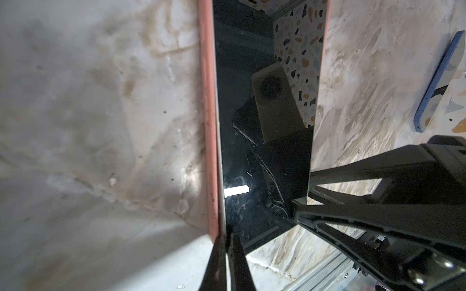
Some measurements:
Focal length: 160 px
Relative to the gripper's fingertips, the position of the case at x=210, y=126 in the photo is higher.
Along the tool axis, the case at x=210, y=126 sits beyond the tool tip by 1.8 cm.
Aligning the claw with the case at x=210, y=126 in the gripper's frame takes 0.8 cm left and 6.2 cm up.
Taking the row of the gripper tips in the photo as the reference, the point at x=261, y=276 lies below it.
